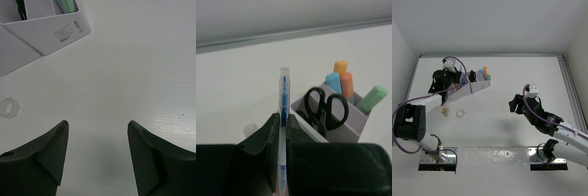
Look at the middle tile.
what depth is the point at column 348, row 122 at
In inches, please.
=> 10.2
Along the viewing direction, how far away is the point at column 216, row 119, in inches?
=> 12.1
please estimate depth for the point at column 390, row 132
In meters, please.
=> 0.349
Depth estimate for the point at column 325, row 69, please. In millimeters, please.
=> 414
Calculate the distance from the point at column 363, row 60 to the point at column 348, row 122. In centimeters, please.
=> 26.0
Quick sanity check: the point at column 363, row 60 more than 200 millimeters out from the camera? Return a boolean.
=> true
